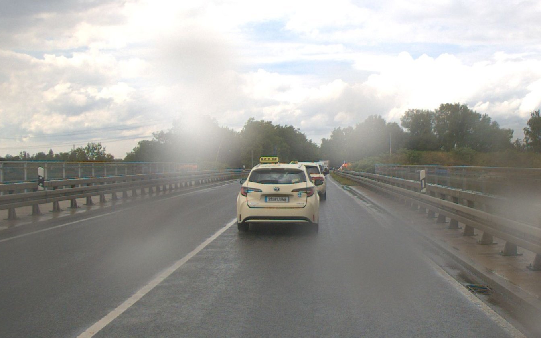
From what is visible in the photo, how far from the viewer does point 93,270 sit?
9327 millimetres

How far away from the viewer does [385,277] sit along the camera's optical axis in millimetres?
8457

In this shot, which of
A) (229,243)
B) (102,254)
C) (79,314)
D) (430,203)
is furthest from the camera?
(430,203)

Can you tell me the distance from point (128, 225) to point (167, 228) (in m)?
1.15

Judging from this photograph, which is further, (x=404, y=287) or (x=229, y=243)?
(x=229, y=243)

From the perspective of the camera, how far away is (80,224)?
15.8 meters

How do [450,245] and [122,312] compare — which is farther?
[450,245]

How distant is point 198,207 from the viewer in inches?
855

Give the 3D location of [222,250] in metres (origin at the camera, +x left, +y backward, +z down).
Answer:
(0.81, -11.18, 1.33)

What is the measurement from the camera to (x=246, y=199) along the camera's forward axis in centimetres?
1317

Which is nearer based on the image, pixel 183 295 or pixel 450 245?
pixel 183 295

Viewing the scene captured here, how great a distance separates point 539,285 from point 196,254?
5.55 meters

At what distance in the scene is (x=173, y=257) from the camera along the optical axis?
1056cm

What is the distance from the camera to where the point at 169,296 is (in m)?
7.45

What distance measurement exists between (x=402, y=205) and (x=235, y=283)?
1412 centimetres

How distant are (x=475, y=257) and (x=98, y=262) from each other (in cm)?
570

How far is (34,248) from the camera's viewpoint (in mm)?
11531

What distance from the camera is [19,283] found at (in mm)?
8441

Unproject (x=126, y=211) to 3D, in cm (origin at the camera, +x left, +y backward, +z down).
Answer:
(436, -2019, 122)

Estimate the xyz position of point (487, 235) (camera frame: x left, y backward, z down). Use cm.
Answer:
(-379, -1108, 112)

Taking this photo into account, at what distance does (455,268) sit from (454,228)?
4.62 m

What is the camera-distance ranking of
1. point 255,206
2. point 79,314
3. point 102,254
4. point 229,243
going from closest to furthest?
point 79,314
point 102,254
point 229,243
point 255,206

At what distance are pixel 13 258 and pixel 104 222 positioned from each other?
596 centimetres
